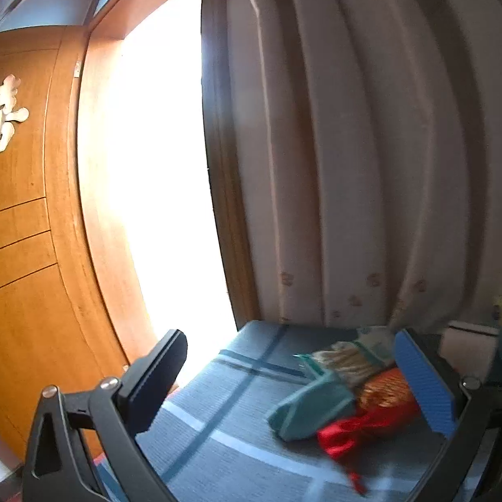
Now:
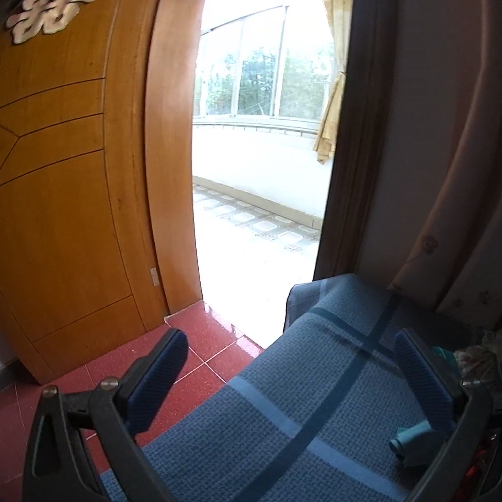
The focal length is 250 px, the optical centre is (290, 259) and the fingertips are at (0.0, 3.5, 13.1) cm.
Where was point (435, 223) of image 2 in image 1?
[281, 262]
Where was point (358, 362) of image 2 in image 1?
[248, 377]
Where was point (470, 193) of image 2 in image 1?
[296, 229]
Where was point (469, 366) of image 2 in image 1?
[331, 359]
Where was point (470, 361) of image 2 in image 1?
[332, 355]
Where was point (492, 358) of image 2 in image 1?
[357, 346]
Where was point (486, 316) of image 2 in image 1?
[367, 315]
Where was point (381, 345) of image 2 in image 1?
[269, 363]
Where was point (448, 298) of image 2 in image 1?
[327, 313]
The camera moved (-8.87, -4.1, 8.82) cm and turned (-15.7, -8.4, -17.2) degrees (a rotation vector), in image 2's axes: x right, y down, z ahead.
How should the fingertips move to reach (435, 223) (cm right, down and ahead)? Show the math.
Match in image 1: (281, 262)
Lens distortion: too large to triangulate
Estimated depth ≈ 20.0 cm
Right of the camera ≈ 13.3 cm
Down from the camera ≈ -3.3 cm
Offset = (right, down, depth) − fingertips = (13.3, -3.3, 20.0) − (0.0, 3.5, 13.1) = (13.3, -6.8, 6.9) cm
Between the fingers? no
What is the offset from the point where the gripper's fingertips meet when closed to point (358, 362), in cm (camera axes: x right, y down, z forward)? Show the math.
Match in image 1: (248, 377)
Lens distortion: too large to triangulate
Estimated depth ≈ 18.9 cm
Right of the camera ≈ 5.6 cm
Down from the camera ≈ 8.5 cm
Offset = (right, down, depth) − fingertips = (5.6, 8.5, 18.9) − (0.0, 3.5, 13.1) = (5.6, 5.0, 5.8) cm
Between the fingers? no
